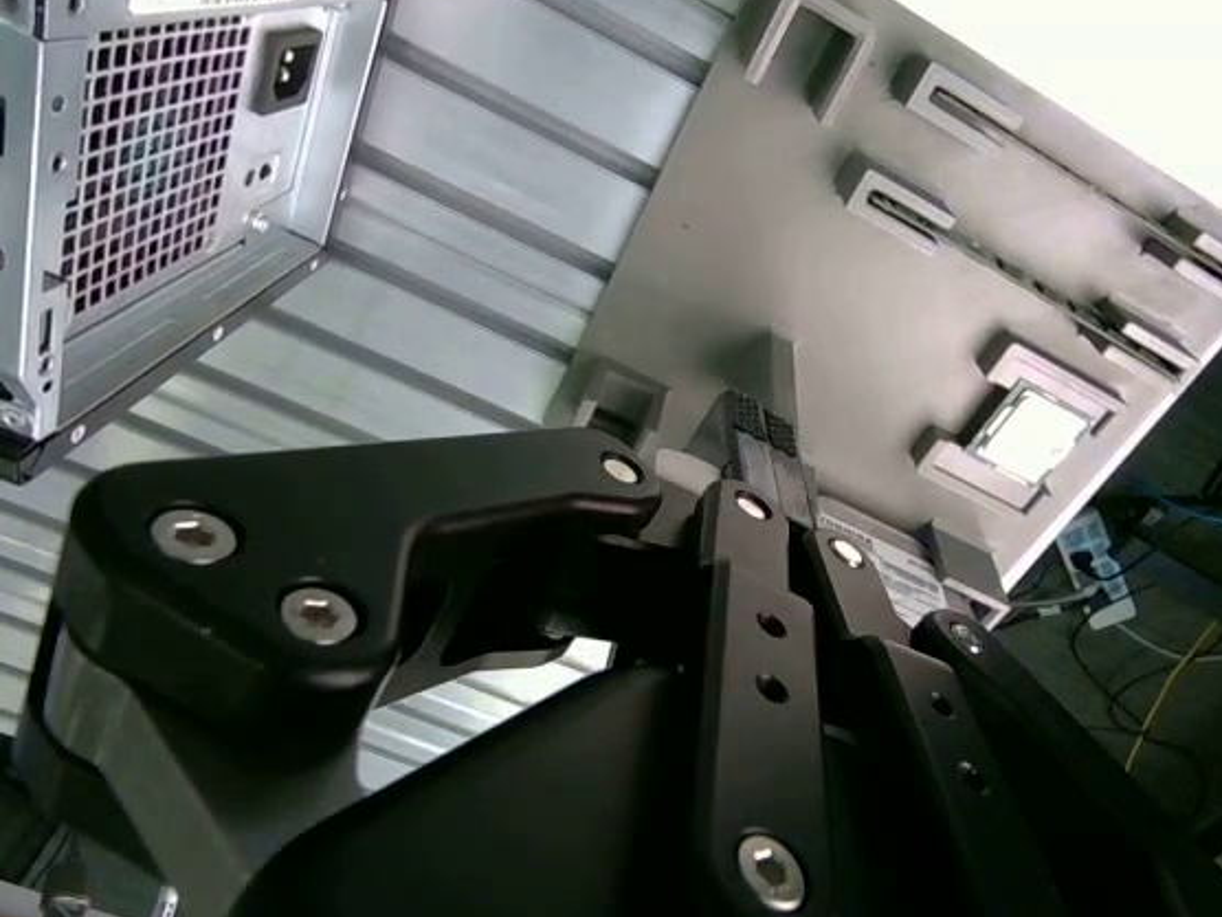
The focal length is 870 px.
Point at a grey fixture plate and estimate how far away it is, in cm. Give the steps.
Location: (743, 251)
Opposite edges: (670, 153), (1128, 446)
Apparent size = sqrt((1128 - 670)**2 + (446 - 153)**2) = 544 px
Actual size ~ 21.9 cm
Distance = focal length * actual size / apparent size = 870 * 21.9 / 544 = 35.0 cm
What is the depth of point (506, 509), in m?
0.098
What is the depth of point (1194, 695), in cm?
148.4
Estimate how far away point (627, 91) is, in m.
0.302
